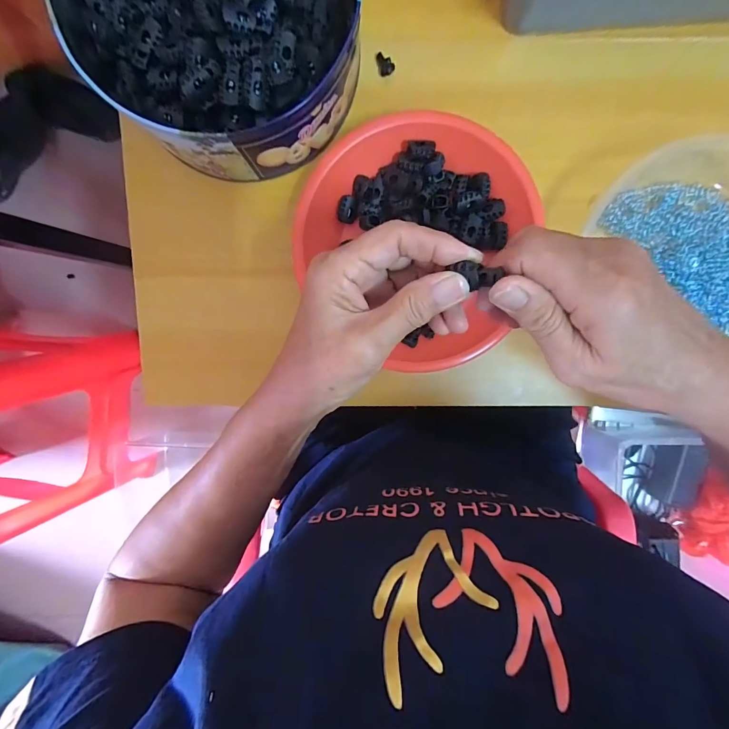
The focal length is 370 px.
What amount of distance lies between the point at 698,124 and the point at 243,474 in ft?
1.48

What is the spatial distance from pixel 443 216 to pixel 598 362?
0.565ft

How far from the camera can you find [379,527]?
0.22 metres

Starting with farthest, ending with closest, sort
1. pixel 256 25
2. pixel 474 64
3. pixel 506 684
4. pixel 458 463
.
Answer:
pixel 458 463, pixel 474 64, pixel 256 25, pixel 506 684

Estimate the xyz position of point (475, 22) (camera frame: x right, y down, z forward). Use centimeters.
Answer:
(8.7, -26.7, 29.2)

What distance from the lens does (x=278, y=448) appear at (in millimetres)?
243

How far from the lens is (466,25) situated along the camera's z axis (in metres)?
0.29

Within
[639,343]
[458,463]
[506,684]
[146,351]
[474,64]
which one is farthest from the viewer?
[458,463]

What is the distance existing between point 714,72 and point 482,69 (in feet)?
0.61

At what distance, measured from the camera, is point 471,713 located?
140 millimetres

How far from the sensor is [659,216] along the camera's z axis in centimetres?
30.9

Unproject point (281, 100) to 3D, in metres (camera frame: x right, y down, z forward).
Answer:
(-0.060, -0.192, 0.273)

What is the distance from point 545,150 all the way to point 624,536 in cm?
39.0

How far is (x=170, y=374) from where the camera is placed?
1.246 ft

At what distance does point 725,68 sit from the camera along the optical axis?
30.0cm

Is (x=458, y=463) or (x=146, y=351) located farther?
(x=458, y=463)

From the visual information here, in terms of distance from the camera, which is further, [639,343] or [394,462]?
[394,462]

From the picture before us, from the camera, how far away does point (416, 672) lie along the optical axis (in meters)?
0.15

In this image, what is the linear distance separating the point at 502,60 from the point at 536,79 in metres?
0.03

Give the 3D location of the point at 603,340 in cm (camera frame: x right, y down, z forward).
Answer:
(11.1, -1.1, 17.4)

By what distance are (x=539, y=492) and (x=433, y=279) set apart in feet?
0.96

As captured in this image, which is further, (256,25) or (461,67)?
(461,67)

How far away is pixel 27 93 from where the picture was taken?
0.79 meters
